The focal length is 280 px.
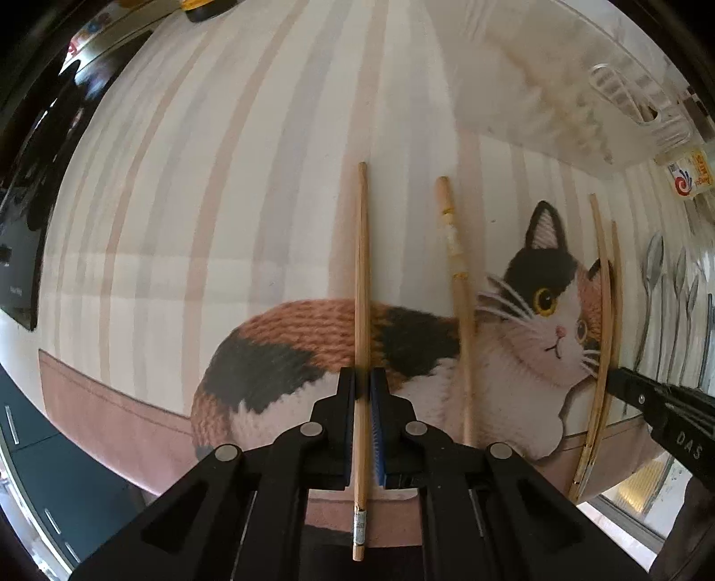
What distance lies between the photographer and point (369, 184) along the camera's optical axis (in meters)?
0.134

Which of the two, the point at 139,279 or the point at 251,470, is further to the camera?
the point at 139,279

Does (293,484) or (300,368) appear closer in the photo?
(293,484)

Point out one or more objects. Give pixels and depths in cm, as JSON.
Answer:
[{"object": "striped cloth mat", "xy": [268, 179], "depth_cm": 13.3}, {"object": "calico cat", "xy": [536, 313], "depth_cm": 13.4}]

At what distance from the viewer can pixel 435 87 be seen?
5.40 inches

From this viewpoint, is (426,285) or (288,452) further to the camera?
(426,285)

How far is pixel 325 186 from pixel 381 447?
12.2cm

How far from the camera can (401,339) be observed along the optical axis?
0.132m

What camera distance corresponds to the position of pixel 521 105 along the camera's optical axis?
13.8cm

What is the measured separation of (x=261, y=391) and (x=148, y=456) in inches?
4.47

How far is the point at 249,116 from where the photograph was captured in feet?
0.438

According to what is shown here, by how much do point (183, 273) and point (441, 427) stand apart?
0.163 meters

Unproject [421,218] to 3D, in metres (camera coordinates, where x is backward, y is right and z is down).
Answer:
(-0.134, 0.032, -0.044)

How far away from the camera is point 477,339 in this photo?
0.132 meters

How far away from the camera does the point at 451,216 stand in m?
0.134

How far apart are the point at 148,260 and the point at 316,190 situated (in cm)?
11.1

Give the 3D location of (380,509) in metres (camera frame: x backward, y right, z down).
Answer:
(-0.127, 0.012, 0.119)

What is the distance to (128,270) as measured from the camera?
12.9 cm
